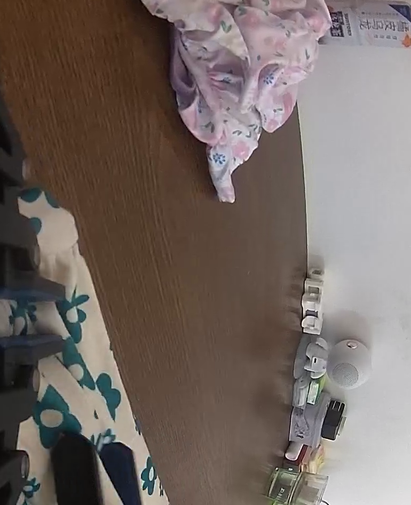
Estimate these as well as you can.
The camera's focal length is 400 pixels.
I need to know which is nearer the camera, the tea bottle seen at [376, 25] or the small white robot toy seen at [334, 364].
tea bottle
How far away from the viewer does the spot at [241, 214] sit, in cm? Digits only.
37.6
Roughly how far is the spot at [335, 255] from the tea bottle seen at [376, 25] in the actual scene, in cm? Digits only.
36.4
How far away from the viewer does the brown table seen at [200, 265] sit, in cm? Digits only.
31.0
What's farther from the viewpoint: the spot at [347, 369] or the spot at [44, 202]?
spot at [347, 369]
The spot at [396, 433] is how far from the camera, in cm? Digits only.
69.8
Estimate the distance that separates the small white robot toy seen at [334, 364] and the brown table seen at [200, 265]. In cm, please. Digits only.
43.8
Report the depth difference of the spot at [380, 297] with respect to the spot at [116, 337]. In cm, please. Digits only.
38.9
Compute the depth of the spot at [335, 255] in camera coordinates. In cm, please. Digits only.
62.3
